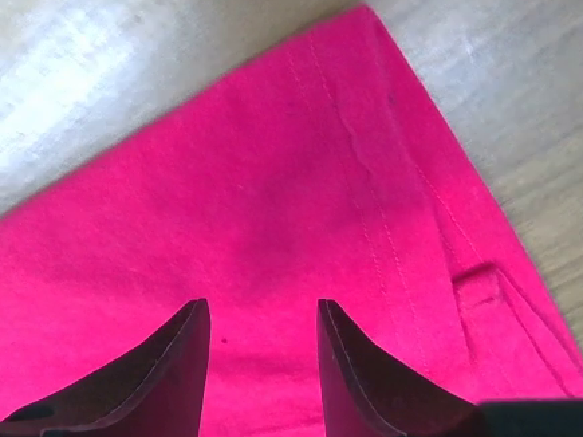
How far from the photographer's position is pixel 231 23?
0.475 feet

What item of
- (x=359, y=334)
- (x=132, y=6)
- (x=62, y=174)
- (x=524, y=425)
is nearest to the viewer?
(x=524, y=425)

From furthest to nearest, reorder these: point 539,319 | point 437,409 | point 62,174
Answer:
point 539,319 > point 62,174 > point 437,409

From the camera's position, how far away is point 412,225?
0.562 ft

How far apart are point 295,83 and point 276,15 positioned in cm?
1.9

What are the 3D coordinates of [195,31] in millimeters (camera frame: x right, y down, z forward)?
(-26, -51, 146)

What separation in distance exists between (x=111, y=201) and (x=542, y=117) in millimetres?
135

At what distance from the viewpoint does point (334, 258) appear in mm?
178

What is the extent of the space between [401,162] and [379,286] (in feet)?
0.152

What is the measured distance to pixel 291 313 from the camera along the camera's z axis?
0.190 meters

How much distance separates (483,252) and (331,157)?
63 millimetres

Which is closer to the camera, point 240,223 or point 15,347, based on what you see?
point 240,223

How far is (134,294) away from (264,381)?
0.062m

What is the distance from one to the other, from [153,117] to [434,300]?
112mm

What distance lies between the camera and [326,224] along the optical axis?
172 mm

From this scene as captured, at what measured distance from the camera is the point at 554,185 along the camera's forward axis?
0.169m

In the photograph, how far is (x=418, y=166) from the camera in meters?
0.162

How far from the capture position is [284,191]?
0.165 metres

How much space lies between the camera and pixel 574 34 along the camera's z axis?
5.80 inches

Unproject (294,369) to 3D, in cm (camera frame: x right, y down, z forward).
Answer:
(0.1, 5.9, 20.2)

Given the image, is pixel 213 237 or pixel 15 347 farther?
pixel 15 347

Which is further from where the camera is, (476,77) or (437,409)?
(476,77)

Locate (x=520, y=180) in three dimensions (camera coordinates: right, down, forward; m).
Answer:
(0.073, -0.012, 0.168)
